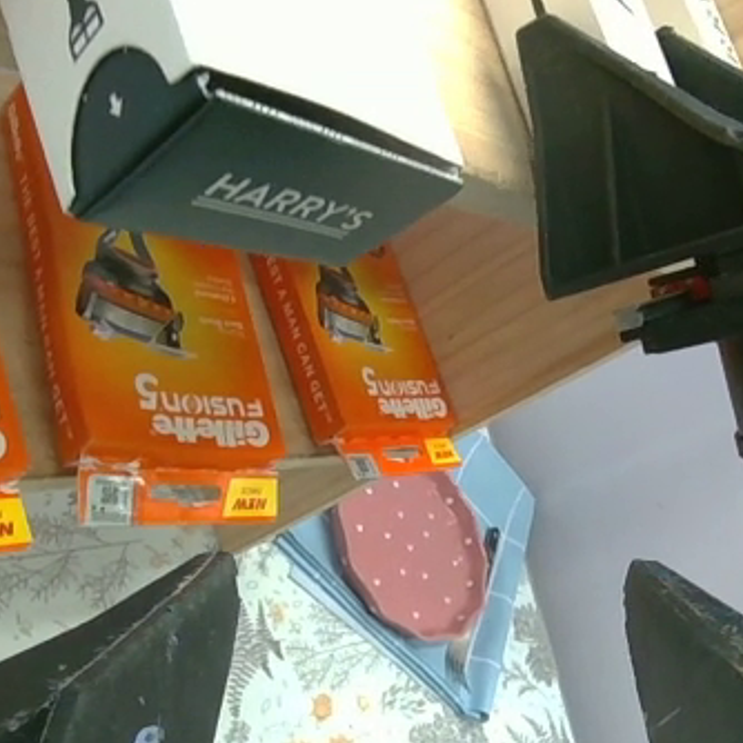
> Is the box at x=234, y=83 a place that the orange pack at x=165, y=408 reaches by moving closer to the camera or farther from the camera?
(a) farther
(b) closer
b
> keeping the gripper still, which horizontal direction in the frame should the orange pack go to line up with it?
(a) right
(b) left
a
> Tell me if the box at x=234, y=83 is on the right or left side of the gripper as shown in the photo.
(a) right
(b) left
b
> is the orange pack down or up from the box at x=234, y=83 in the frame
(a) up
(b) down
b
